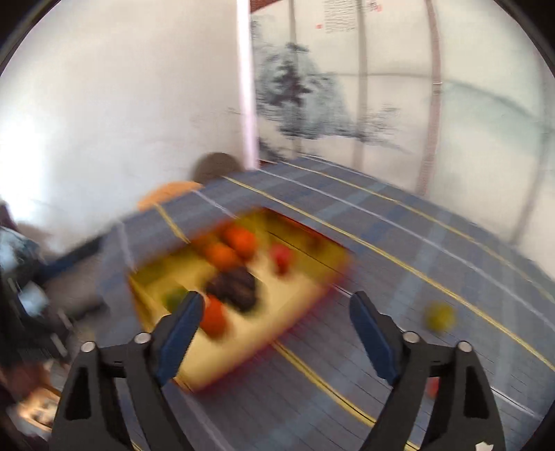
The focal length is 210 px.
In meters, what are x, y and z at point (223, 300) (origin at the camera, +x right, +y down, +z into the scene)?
(-0.064, 0.079, 0.247)

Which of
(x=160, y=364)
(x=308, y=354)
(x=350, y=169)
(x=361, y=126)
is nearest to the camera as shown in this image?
(x=160, y=364)

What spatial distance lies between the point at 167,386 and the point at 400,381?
0.705 ft

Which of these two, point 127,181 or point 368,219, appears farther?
point 127,181

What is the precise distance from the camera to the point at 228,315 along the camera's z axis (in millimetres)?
237

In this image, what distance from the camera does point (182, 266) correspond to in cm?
29.4

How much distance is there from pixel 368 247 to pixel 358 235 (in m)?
0.037

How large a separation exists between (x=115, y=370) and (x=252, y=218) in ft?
1.023

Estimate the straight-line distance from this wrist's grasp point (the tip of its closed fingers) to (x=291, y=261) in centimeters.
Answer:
18.1

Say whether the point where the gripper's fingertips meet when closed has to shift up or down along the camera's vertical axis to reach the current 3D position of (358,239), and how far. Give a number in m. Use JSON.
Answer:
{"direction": "up", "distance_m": 0.031}

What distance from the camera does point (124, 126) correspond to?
1.094m

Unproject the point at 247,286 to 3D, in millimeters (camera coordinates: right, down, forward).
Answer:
(-33, 58, 242)

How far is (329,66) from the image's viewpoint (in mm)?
950

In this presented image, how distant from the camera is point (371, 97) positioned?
86.5 cm

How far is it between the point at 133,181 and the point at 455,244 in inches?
72.11

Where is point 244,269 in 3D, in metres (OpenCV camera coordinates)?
(-0.040, 0.042, 0.270)

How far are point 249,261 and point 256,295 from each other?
0.079m

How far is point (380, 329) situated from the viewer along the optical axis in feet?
0.242

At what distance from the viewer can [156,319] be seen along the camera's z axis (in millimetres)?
224

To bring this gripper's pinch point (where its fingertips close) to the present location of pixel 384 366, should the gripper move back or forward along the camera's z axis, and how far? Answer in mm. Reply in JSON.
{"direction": "back", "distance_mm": 67}

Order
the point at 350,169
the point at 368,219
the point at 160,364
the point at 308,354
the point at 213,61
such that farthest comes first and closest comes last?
the point at 213,61 > the point at 350,169 > the point at 368,219 > the point at 308,354 > the point at 160,364

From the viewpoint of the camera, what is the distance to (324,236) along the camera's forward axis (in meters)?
0.276

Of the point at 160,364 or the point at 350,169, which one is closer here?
the point at 160,364

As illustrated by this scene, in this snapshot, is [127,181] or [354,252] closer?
[354,252]

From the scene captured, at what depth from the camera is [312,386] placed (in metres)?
0.165

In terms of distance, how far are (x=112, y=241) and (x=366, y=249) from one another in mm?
500

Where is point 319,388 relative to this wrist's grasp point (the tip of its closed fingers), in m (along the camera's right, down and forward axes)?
(0.040, 0.108, 0.033)
